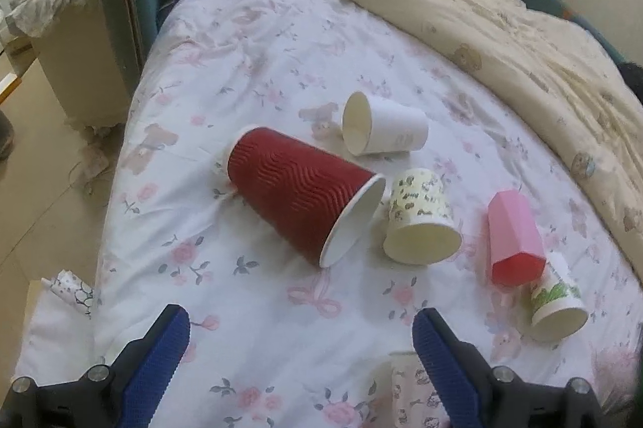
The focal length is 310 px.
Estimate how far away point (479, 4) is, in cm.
57.5
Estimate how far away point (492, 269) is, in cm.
27.1
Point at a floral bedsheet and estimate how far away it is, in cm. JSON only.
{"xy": [249, 331], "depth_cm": 22.3}
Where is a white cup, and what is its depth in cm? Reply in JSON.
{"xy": [386, 124], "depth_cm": 29.2}
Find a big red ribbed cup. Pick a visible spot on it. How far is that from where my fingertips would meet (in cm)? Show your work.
Where the fingertips would meet: at (299, 307), depth ≈ 13.1 cm
Big red ribbed cup: at (299, 192), depth ≈ 22.4 cm
Forward = object depth − fingertip depth = 22.4 − 13.1 = 9.3 cm
Right of the fingertips ≈ -0.1 cm
Down from the fingertips ≈ -6.1 cm
Total distance = √(forward² + right² + down²) = √(9.3² + (-0.1)² + (-6.1)²) = 11.1 cm
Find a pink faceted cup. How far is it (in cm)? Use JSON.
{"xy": [516, 239], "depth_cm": 25.0}
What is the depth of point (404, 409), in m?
0.181
